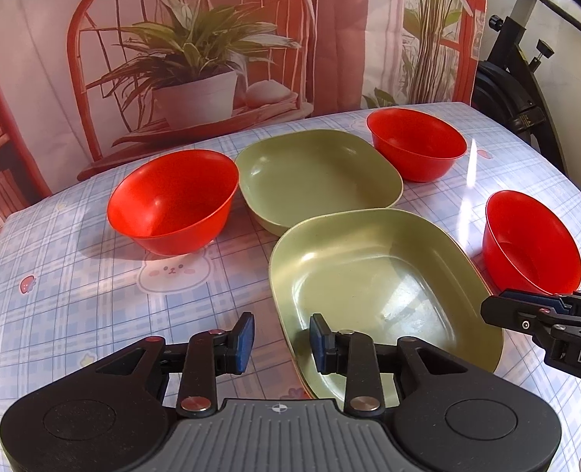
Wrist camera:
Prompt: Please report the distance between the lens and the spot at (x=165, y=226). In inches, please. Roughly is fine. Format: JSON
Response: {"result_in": 10}

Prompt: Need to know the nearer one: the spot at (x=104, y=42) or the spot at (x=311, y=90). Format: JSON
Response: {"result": "spot at (x=104, y=42)"}

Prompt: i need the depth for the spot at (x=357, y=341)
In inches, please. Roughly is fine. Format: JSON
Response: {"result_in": 4}

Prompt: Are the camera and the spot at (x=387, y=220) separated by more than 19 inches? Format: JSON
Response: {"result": false}

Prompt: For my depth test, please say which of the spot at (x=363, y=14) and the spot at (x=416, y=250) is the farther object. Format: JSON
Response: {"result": "spot at (x=363, y=14)"}

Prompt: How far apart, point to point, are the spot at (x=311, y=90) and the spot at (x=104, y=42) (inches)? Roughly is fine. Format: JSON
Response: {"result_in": 15}

